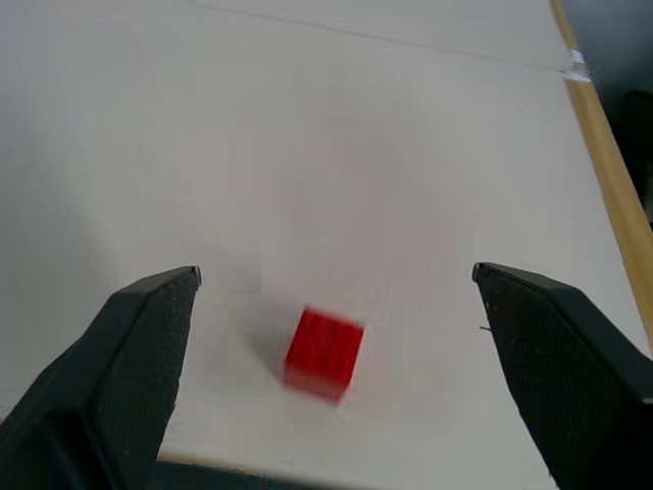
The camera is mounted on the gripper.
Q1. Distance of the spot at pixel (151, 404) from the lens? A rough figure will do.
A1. 3 inches, roughly.

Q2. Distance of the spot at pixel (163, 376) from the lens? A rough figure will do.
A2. 3 inches, roughly.

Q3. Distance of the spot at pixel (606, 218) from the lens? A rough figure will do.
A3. 12 inches, roughly.

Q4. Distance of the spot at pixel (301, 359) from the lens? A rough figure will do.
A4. 7 inches, roughly.

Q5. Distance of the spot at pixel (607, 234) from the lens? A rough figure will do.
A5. 11 inches, roughly.

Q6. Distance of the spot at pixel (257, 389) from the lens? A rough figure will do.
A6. 7 inches, roughly.

